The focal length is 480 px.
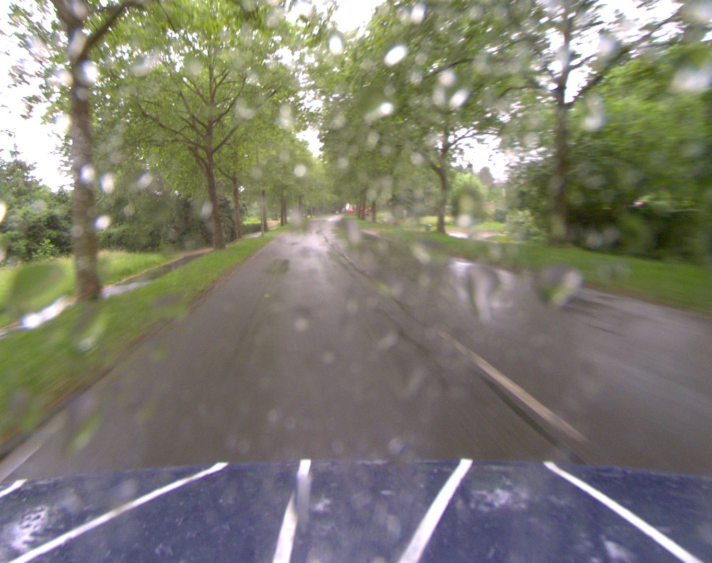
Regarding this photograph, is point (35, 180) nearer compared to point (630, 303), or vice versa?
point (630, 303)

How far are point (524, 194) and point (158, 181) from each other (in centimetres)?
3060

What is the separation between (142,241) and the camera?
44657mm

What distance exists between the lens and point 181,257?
3618 centimetres

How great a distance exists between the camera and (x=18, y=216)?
93.1 feet

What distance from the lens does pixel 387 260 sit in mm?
17090

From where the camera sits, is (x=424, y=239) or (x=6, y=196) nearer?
(x=424, y=239)

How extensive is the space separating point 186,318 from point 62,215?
105ft

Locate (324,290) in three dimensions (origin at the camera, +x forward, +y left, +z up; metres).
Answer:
(10.78, 0.79, -0.17)

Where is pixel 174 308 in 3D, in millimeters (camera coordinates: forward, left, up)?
(8551, 3387, -483)

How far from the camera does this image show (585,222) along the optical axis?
26345 mm

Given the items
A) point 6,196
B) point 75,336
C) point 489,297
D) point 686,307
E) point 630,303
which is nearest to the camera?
point 75,336

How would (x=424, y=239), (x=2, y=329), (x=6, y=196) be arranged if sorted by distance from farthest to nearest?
(x=6, y=196)
(x=424, y=239)
(x=2, y=329)

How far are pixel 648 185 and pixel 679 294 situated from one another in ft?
56.3

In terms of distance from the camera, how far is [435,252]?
19.3 meters

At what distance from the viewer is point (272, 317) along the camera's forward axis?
26.7 ft

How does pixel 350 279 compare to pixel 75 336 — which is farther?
pixel 350 279

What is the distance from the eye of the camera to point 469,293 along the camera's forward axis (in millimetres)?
9918

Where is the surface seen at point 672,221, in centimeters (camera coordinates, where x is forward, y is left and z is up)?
(2128, -1303, 265)

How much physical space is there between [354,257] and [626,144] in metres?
13.5

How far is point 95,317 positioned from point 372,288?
5.59 meters

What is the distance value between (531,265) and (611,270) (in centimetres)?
191

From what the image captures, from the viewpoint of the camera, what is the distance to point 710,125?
18.0 m
